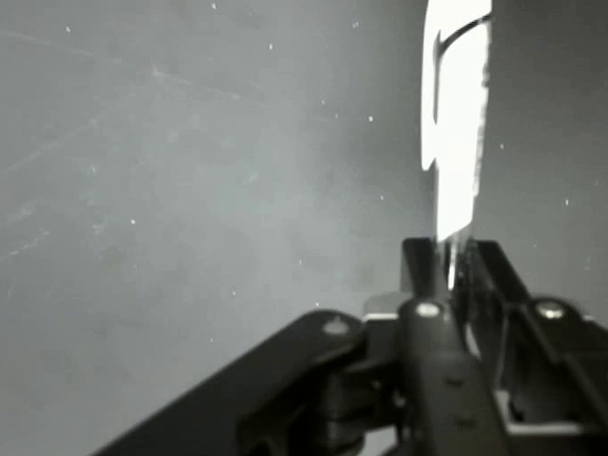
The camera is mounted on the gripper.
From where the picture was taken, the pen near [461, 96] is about 15.2 centimetres away.
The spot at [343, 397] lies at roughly 12.0 centimetres from the camera.
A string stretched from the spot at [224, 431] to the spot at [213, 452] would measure 0.4 centimetres.
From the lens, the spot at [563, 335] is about 11.7 centimetres away.
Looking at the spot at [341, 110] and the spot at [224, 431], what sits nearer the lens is the spot at [224, 431].
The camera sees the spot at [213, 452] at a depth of 9.1 centimetres.
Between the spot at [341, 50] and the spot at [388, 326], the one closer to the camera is the spot at [388, 326].
